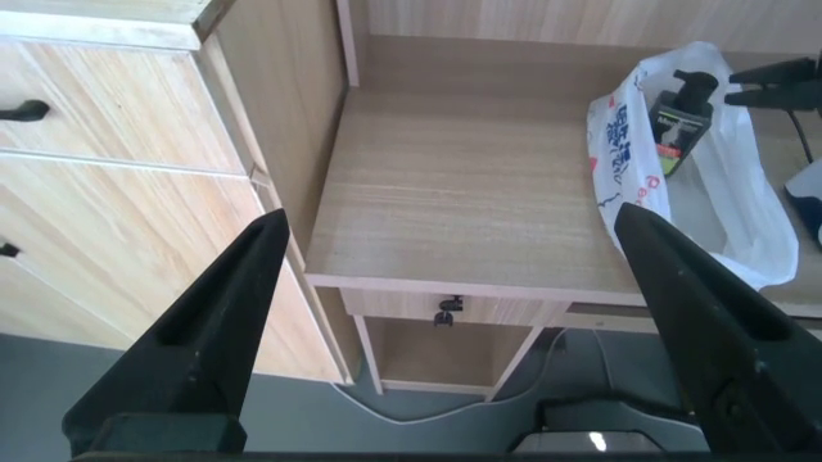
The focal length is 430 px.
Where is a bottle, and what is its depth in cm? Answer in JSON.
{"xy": [683, 109], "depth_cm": 47.9}
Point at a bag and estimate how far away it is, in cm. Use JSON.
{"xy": [714, 199], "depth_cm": 50.4}
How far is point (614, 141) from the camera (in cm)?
50.4
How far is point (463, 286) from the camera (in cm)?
46.9
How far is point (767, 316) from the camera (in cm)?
8.5
